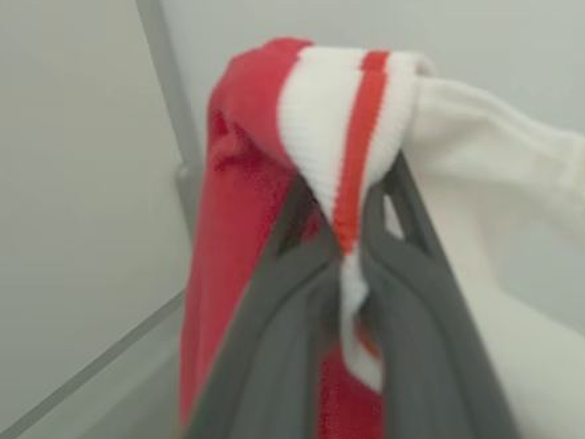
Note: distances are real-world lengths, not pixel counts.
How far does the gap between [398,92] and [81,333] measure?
2.492 feet

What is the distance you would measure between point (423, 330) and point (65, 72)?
2.310ft

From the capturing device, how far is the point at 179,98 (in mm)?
820

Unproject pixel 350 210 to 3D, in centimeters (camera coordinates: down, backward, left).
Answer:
(-0.1, -8.4, -0.8)

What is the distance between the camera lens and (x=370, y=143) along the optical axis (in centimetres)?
8.7

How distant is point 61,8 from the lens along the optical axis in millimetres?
683

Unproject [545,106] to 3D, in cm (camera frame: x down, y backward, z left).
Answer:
(-9.5, -54.0, -21.5)

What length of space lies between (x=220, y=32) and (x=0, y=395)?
463 millimetres

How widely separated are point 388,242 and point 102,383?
2.645ft

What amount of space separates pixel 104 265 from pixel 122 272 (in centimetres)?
2.7

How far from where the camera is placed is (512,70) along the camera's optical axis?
1.780 ft

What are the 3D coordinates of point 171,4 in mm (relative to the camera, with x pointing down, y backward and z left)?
(-260, -774, 145)

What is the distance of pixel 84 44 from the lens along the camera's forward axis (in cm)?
71.3

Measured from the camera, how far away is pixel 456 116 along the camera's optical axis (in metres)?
0.10

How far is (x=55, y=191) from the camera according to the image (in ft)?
2.38

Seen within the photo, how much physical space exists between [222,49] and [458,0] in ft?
1.03

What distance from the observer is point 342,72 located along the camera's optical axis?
92mm

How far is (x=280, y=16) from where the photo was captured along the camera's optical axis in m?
0.68
